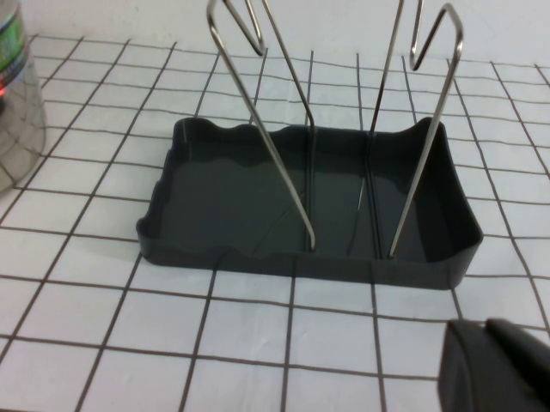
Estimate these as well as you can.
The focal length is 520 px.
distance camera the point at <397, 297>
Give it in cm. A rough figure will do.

30 cm

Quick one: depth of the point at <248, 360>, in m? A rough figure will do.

0.27 m

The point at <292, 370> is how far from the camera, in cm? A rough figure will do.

26 cm

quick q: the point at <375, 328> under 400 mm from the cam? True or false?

True

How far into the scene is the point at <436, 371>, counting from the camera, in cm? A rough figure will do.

27 cm

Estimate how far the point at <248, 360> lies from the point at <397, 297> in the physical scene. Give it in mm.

97 mm

